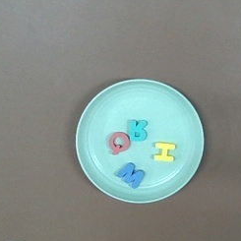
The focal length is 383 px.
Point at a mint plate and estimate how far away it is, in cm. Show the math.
Position in the image: (140, 103)
Endpoints: (76, 141), (204, 141)
Apparent size = 204 − 76 = 128 px
True size ≈ 20.1 cm
Depth = focal length × true size ÷ apparent size = 383 × 20.1 ÷ 128 = 60.1 cm
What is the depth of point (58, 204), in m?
0.637
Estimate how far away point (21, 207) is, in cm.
63.4
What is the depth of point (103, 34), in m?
0.590
